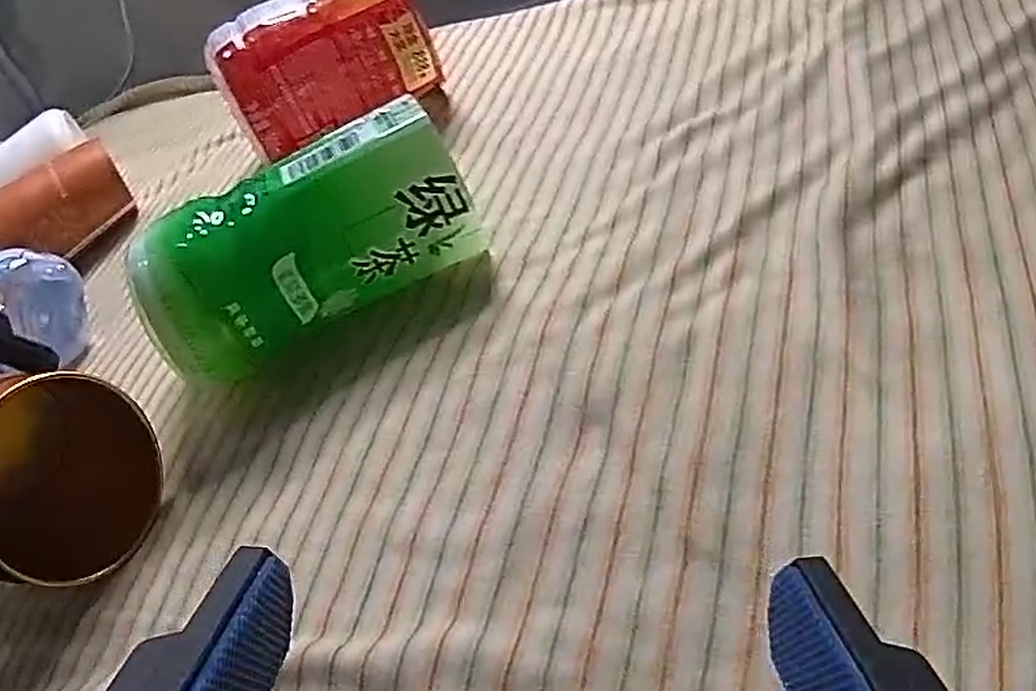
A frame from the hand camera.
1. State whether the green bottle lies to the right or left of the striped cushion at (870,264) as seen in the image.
left
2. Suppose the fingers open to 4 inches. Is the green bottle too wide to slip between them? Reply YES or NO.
NO
